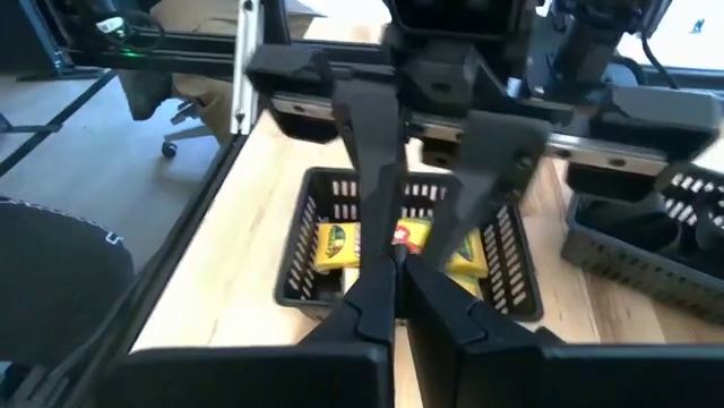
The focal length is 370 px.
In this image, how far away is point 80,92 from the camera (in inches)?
76.61

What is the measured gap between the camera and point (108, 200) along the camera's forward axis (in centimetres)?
143.5

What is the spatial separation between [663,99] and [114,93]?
7.844 ft

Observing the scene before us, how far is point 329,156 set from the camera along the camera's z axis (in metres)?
0.369

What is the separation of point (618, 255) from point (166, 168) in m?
1.665

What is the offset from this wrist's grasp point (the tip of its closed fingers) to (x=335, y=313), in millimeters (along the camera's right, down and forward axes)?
(-17, 2, -41)

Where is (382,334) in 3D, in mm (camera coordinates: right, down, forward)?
(2, 22, 61)

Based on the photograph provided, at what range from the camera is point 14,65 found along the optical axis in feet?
6.644

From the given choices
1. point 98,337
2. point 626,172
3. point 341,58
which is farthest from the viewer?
point 341,58

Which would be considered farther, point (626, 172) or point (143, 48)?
point (143, 48)

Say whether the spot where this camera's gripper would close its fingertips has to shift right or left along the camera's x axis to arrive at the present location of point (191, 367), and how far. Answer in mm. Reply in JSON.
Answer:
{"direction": "left", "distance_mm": 27}

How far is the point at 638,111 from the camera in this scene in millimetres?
124

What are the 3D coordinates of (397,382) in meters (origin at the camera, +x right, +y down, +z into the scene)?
(0.017, 0.114, 0.232)

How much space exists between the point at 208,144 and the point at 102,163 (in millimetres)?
452

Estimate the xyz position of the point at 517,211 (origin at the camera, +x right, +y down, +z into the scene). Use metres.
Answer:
(0.102, 0.006, 0.254)

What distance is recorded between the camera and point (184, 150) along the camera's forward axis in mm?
1614

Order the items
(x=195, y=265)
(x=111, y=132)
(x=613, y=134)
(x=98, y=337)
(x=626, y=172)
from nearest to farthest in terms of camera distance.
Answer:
(x=613, y=134) → (x=626, y=172) → (x=98, y=337) → (x=195, y=265) → (x=111, y=132)

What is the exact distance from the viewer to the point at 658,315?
0.856ft

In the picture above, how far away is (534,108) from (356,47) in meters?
0.386

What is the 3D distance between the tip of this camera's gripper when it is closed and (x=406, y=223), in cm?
15.9

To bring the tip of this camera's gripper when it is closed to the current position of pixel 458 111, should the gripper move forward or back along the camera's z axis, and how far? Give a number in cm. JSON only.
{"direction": "forward", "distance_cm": 4.6}

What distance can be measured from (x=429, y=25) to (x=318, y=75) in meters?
0.051

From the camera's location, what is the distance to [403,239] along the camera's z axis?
0.257 metres

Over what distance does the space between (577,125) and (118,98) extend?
7.600ft

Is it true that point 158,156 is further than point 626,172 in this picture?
Yes

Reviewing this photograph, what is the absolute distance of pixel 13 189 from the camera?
147.6 cm

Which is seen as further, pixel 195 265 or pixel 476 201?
pixel 195 265
